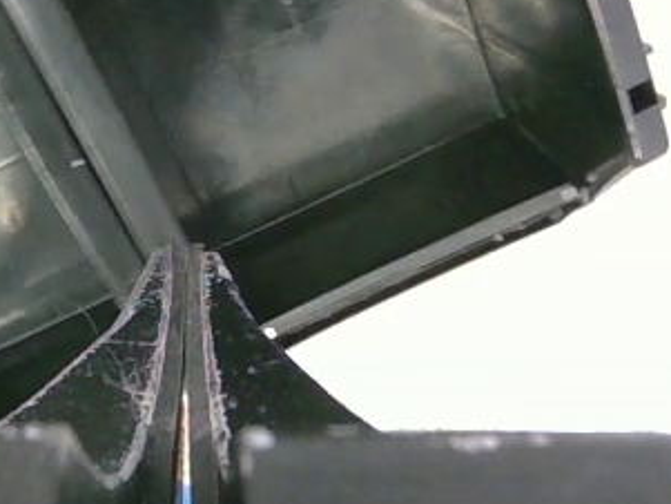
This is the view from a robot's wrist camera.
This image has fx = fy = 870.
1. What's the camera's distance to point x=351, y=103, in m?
That's 0.27 m.
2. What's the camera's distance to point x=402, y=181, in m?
That's 0.28 m.
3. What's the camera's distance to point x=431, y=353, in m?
That's 0.32 m.
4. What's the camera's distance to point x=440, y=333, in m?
That's 0.32 m.
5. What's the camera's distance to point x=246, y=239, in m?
That's 0.28 m.
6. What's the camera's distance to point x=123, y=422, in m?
That's 0.08 m.
